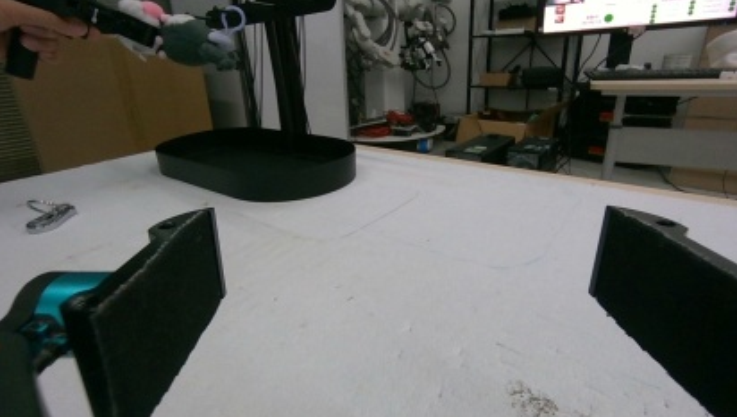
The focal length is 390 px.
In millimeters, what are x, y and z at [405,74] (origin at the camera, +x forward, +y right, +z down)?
(3405, 321, -1176)

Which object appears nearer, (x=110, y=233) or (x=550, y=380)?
(x=550, y=380)

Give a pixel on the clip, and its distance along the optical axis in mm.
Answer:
[47, 213], 362 mm

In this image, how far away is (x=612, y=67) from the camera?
152.4 cm

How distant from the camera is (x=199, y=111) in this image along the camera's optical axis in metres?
2.033

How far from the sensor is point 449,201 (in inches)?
14.25

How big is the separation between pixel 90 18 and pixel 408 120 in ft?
9.739

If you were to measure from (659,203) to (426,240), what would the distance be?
21.1 cm

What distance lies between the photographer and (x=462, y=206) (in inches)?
13.72

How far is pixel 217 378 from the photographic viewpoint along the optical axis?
0.175 meters

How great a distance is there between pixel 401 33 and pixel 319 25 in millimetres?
860

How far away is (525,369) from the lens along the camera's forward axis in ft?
0.564

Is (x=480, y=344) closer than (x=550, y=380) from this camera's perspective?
No

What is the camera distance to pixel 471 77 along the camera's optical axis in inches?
126.91

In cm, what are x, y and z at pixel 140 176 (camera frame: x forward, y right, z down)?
(49.0, -29.0, -4.1)

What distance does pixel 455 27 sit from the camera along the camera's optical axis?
10.454 ft

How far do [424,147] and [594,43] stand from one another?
1.359m

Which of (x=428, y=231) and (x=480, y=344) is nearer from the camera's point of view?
(x=480, y=344)
